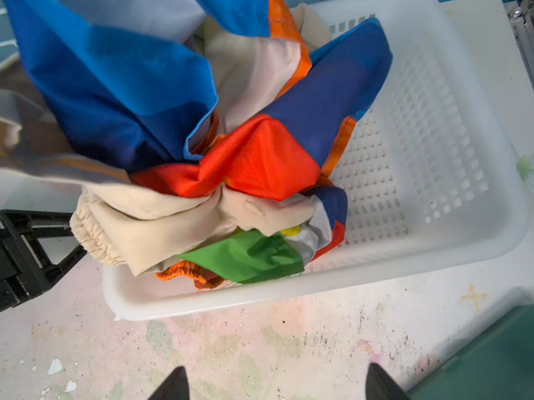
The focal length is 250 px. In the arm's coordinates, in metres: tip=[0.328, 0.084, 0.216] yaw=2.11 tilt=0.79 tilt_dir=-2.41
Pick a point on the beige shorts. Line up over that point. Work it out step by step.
Beige shorts: at (160, 227)
Going straight down, the gripper lands at: (303, 335)
Error right in the image ≈ -0.082 m
Error up in the image ≈ 0.073 m
Image right, in the arm's axes = (cos(yaw), sin(yaw)) = (cos(2.11), sin(2.11)) = (-0.513, 0.858)
Image up, in the arm's axes = (-sin(yaw), cos(yaw)) = (-0.858, -0.513)
Move = error right × image right + error up × image up = -0.082 × (-0.513, 0.858) + 0.073 × (-0.858, -0.513) = (-0.021, -0.108) m
New position = tip + move = (0.328, 0.084) + (-0.021, -0.108) = (0.307, -0.024) m
Distance to move = √((-0.021)² + (-0.108)²) = 0.110 m
Lined up already (within 0.02 m)? 0.110 ≥ 0.02, so no
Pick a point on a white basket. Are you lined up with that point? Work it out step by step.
White basket: at (452, 154)
Going straight down, the gripper lands at: (303, 335)
Error right in the image ≈ 0.147 m
Error up in the image ≈ 0.153 m
Image right, in the arm's axes = (cos(yaw), sin(yaw)) = (cos(2.11), sin(2.11)) = (-0.513, 0.858)
Image up, in the arm's axes = (-sin(yaw), cos(yaw)) = (-0.858, -0.513)
Move = error right × image right + error up × image up = 0.147 × (-0.513, 0.858) + 0.153 × (-0.858, -0.513) = (-0.207, 0.048) m
New position = tip + move = (0.328, 0.084) + (-0.207, 0.048) = (0.121, 0.132) m
Distance to move = √((-0.207)² + 0.048²) = 0.212 m
Lined up (within 0.02 m)? 0.212 ≥ 0.02, so no
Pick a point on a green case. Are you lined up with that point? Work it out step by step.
Green case: at (507, 379)
Going straight down, the gripper lands at: (303, 335)
Error right in the image ≈ 0.187 m
Error up in the image ≈ -0.034 m
Image right, in the arm's axes = (cos(yaw), sin(yaw)) = (cos(2.11), sin(2.11)) = (-0.513, 0.858)
Image up, in the arm's axes = (-sin(yaw), cos(yaw)) = (-0.858, -0.513)
Move = error right × image right + error up × image up = 0.187 × (-0.513, 0.858) + (-0.034) × (-0.858, -0.513) = (-0.067, 0.178) m
New position = tip + move = (0.328, 0.084) + (-0.067, 0.178) = (0.261, 0.262) m
Distance to move = √((-0.067)² + 0.178²) = 0.190 m
Lined up (within 0.02 m)? 0.190 ≥ 0.02, so no
